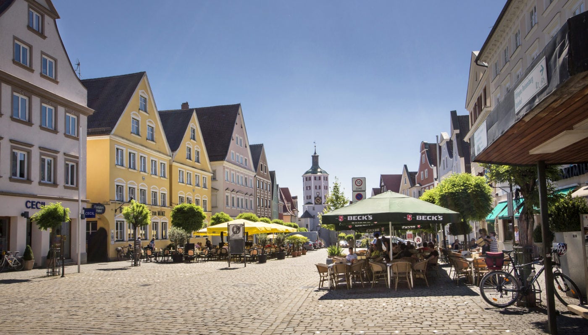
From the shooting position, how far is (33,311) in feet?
36.6

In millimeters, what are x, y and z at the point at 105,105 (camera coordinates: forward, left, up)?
(37938, 14006, 4627)

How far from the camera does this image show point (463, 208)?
24172mm

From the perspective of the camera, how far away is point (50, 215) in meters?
21.4

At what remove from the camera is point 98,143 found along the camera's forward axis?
35094 mm

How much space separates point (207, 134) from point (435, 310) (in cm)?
5531

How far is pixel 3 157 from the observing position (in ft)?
80.5

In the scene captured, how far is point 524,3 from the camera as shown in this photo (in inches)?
978

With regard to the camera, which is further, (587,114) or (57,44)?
(57,44)

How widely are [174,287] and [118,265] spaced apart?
1384cm

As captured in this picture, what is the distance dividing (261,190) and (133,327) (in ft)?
217

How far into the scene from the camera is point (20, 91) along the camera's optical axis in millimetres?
25656

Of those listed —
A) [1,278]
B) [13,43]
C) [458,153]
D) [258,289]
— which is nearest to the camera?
[258,289]

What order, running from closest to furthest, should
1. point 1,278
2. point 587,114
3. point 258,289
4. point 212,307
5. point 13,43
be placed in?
1. point 587,114
2. point 212,307
3. point 258,289
4. point 1,278
5. point 13,43

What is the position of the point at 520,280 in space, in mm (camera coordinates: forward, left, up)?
(10070, -4462, -2221)

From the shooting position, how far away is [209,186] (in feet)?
183

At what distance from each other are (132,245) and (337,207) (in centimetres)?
2338

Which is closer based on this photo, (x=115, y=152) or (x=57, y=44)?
(x=57, y=44)

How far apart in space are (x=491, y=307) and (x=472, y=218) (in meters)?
14.5

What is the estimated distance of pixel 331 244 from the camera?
79.9 m

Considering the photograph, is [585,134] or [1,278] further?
[1,278]

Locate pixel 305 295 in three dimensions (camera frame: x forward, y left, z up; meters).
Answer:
(13.69, -0.32, -3.42)

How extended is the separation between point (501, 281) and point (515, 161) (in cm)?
236
